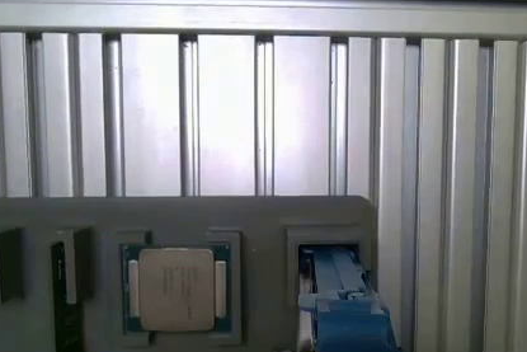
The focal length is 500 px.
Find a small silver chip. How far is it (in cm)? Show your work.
Pixel: (177, 277)
Opposite edges: (177, 248), (177, 331)
Apparent size = 331 - 248 = 83 px
Physical size: about 4.2 cm
Depth = focal length * physical size / apparent size = 500 * 4.2 / 83 = 25.3 cm
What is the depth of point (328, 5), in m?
0.261
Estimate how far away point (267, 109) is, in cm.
26.4
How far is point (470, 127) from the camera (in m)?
0.270
